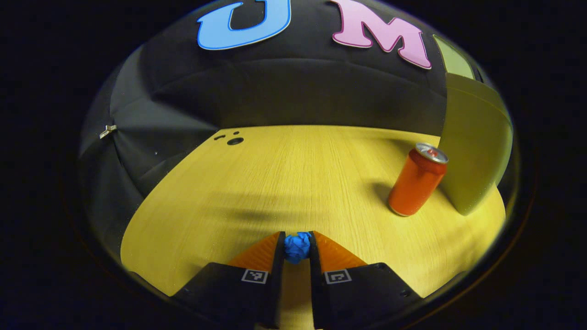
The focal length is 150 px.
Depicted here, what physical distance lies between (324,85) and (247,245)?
17.73 inches

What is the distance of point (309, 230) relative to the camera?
172 mm

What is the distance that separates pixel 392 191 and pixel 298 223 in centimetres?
15.5

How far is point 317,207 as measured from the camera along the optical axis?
20.6 centimetres

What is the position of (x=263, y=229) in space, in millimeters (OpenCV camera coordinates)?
(-41, 88, 175)

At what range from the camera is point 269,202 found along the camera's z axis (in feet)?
0.71

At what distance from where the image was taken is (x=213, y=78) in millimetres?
312

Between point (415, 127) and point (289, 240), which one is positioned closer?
point (289, 240)

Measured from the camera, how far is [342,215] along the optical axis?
190 mm

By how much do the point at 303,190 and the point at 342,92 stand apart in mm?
346

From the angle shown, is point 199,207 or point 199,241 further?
point 199,207

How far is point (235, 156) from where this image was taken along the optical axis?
341 mm

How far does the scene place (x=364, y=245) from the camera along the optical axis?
144mm

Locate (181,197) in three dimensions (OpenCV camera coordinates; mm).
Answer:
(-220, 60, 219)

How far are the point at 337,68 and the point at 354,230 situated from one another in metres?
0.43

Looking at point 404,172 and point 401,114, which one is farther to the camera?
point 401,114

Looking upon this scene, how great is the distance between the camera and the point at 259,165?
11.93 inches

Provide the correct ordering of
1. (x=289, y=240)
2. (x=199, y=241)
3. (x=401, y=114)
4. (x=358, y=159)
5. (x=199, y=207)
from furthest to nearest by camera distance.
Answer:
(x=401, y=114)
(x=358, y=159)
(x=199, y=207)
(x=199, y=241)
(x=289, y=240)

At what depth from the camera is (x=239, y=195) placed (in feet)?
0.75

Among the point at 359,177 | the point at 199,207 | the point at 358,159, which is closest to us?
the point at 199,207

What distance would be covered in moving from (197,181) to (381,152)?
442mm

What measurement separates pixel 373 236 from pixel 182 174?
0.41 m

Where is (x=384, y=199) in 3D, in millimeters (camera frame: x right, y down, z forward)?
(150, 55, 207)
